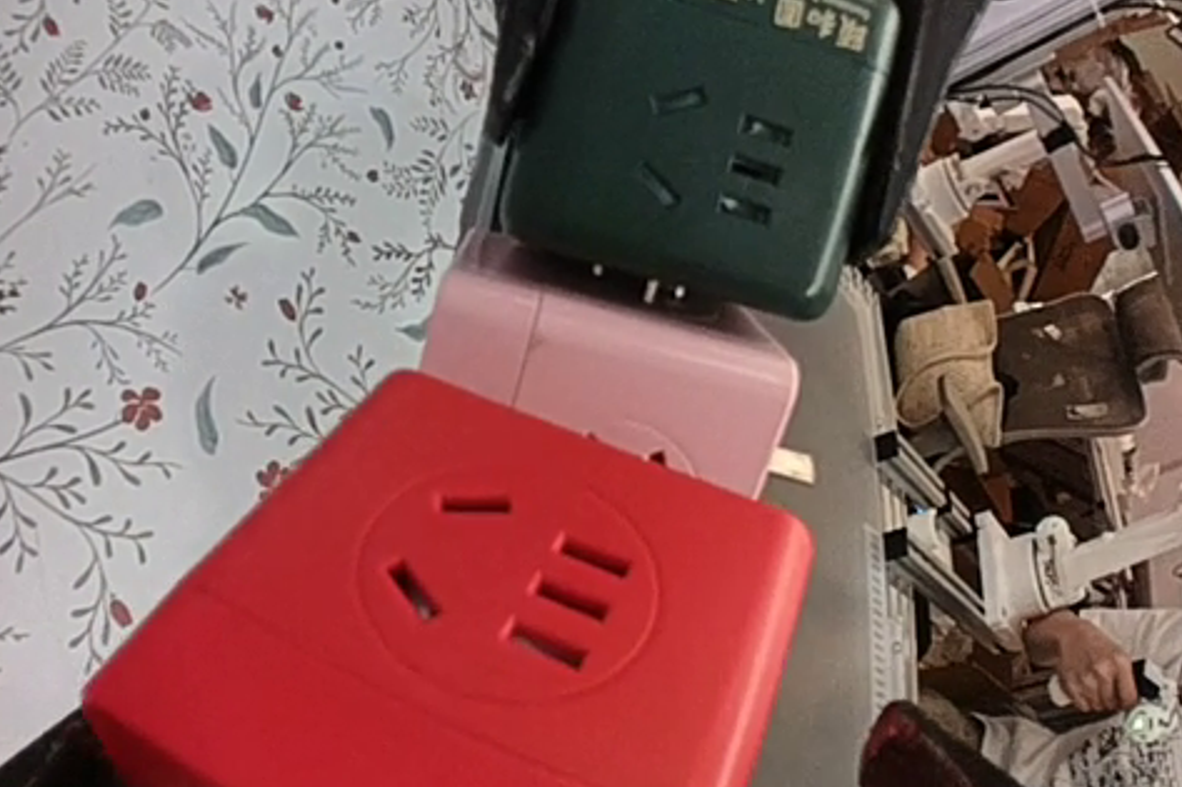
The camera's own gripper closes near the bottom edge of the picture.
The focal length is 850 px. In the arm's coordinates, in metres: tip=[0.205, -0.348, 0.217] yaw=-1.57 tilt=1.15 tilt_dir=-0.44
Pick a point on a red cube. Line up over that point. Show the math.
Red cube: at (478, 665)
Where the gripper would land: (496, 769)
Offset right in the image: about -0.020 m
Offset up in the image: about 0.009 m
Image right, in the arm's axes = (cos(yaw), sin(yaw)) = (cos(-1.57), sin(-1.57)) = (0.001, -1.000)
Image up, in the arm's axes = (-sin(yaw), cos(yaw)) = (1.000, 0.001)
Move = offset right * image right + offset up * image up = -0.020 * (0.001, -1.000) + 0.009 * (1.000, 0.001) = (0.009, 0.020) m
Target = tip + move = (0.205, -0.348) + (0.009, 0.020) = (0.214, -0.328) m
Length of the move = sqrt(0.009^2 + 0.020^2) = 0.022 m
Lined up to begin with (within 0.02 m)? 0.022 >= 0.02, so no
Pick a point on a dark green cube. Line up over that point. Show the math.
Dark green cube: at (728, 116)
Where the gripper would land: (496, 769)
Offset right in the image: about 0.013 m
Offset up in the image: about 0.088 m
Image right, in the arm's axes = (cos(yaw), sin(yaw)) = (cos(-1.57), sin(-1.57)) = (0.001, -1.000)
Image up, in the arm's axes = (-sin(yaw), cos(yaw)) = (1.000, 0.001)
Move = offset right * image right + offset up * image up = 0.013 * (0.001, -1.000) + 0.088 * (1.000, 0.001) = (0.088, -0.013) m
Target = tip + move = (0.205, -0.348) + (0.088, -0.013) = (0.293, -0.361) m
Length of the move = sqrt(0.088^2 + (-0.013)^2) = 0.089 m
Lined up to begin with (within 0.02 m)? 0.089 >= 0.02, so no
